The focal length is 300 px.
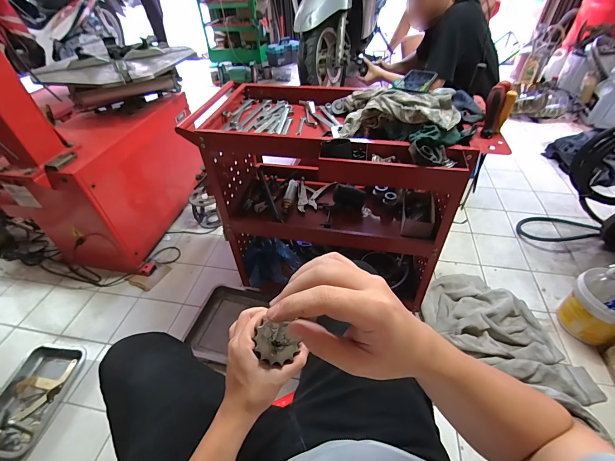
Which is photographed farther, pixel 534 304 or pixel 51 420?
pixel 534 304

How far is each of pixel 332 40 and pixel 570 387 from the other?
64.07 inches

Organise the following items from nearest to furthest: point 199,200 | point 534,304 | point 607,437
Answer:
point 607,437 → point 534,304 → point 199,200

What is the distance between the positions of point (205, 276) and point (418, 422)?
3.446ft

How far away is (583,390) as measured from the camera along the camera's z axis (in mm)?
891

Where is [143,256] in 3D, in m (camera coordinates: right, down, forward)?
(-0.731, 0.116, 1.337)

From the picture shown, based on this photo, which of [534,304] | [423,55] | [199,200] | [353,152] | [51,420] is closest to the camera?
[353,152]

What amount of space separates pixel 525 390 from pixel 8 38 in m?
2.816

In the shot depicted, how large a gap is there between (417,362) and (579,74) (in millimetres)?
2330

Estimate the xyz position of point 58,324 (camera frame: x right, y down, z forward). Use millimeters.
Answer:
(-954, 362, 1150)

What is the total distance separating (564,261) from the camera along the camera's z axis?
1.263 m

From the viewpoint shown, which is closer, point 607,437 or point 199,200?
point 607,437

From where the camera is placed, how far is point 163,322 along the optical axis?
1158 mm

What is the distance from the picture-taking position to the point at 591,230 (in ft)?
4.443

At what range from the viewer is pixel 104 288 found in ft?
4.125

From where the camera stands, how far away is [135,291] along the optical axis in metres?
1.240

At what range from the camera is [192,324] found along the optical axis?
3.622 ft

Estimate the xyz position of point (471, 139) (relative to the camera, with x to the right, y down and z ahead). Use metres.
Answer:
(0.364, -0.203, 0.671)

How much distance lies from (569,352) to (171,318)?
1407 mm

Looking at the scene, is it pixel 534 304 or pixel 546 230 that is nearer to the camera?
pixel 534 304

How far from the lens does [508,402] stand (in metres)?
0.274

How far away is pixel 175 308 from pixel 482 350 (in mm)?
1102

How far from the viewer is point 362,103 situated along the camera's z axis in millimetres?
806
